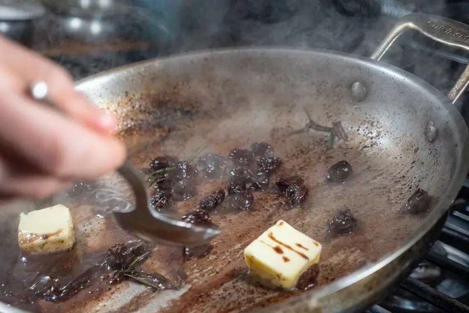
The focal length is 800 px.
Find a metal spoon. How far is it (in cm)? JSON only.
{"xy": [143, 209], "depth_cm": 39.0}
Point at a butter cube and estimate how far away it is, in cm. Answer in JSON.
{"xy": [281, 255], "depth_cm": 43.0}
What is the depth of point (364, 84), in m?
0.544
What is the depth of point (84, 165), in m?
0.289
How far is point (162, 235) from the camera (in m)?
0.408
